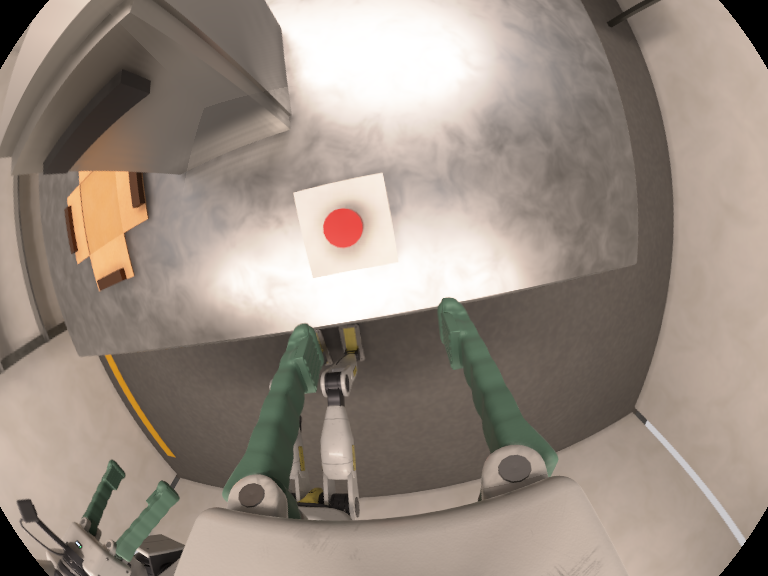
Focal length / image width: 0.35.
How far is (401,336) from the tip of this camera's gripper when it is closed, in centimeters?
126.5

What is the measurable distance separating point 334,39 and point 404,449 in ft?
6.965

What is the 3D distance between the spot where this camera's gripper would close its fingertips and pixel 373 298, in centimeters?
22.1

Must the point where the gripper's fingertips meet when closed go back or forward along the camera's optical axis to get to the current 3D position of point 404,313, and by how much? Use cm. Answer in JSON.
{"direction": "forward", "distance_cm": 23.0}

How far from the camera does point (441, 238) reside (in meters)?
0.370

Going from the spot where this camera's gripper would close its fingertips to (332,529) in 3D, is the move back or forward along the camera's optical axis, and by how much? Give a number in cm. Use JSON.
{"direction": "back", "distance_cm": 13.4}

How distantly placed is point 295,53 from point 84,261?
26.74 inches

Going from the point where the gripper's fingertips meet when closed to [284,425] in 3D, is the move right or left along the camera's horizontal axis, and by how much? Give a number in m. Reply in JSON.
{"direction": "left", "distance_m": 0.039}

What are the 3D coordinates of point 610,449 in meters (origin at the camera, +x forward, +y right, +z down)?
(1.582, 2.215, 1.580)

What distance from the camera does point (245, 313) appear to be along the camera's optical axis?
1.306 feet

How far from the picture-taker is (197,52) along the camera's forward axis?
0.323 feet

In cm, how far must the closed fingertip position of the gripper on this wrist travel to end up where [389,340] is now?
127.2

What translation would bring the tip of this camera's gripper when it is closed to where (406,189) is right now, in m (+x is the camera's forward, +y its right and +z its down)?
(0.175, 0.035, -0.166)

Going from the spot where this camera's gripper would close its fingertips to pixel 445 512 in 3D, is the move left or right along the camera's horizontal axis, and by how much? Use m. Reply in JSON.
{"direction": "right", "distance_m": 0.017}

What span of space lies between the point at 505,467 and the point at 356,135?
1.246 feet

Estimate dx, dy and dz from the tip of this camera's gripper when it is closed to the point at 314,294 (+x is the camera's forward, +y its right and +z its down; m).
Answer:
(0.217, -0.101, -0.021)

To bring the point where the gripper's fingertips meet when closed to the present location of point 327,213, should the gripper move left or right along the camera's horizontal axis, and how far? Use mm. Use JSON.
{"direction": "left", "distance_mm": 70}

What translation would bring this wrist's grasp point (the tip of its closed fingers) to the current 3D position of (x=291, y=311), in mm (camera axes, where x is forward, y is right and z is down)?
(224, -141, 6)

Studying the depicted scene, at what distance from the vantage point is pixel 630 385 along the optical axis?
167.7 centimetres

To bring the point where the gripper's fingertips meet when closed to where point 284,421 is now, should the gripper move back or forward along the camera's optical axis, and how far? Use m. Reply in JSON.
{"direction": "back", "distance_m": 0.075}
